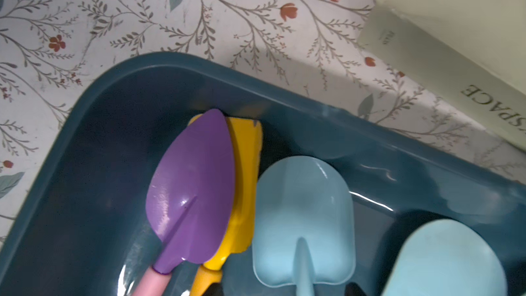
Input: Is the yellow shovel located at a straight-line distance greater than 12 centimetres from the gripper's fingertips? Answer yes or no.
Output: No
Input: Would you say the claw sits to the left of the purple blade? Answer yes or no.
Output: No
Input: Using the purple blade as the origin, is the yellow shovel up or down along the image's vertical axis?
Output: Up
